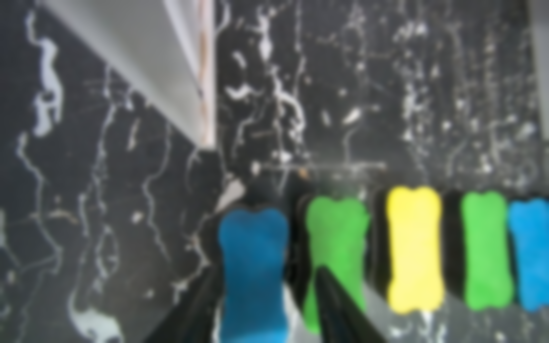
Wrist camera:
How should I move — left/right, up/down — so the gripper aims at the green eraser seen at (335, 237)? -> right 0.038 meters, then up 0.005 meters
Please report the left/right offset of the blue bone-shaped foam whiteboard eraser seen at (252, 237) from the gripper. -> left 0.009 meters
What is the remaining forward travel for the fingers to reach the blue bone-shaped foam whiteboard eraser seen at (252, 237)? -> 0.013 meters
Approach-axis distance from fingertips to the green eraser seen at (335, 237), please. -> 0.019 meters
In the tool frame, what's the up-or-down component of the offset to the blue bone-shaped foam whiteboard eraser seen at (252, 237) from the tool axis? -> up 0.011 meters
